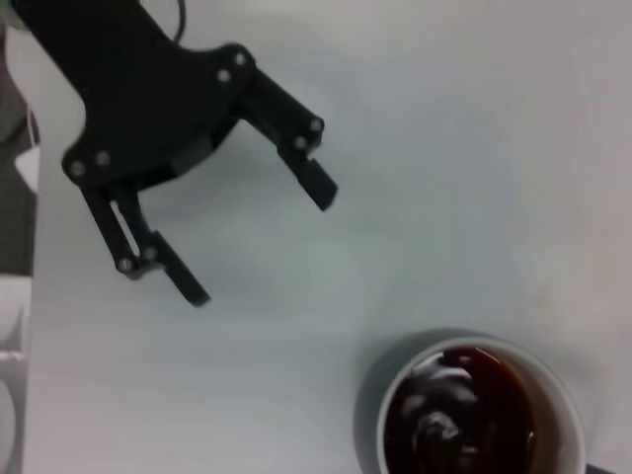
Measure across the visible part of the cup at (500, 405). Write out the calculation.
Physical size ≈ 9.2 cm
Edge pixels: (380, 405), (571, 405)
Size in the image = 571 - 380 = 191 px
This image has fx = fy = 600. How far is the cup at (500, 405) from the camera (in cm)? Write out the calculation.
Depth = focal length * physical size / size in the image = 600 * 9.2 / 191 = 28.9 cm
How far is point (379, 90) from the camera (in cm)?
35.3
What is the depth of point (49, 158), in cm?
34.3
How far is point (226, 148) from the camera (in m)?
0.344
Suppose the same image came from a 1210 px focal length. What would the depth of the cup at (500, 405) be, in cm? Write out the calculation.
Depth = focal length * physical size / size in the image = 1210 * 9.2 / 191 = 58.3 cm
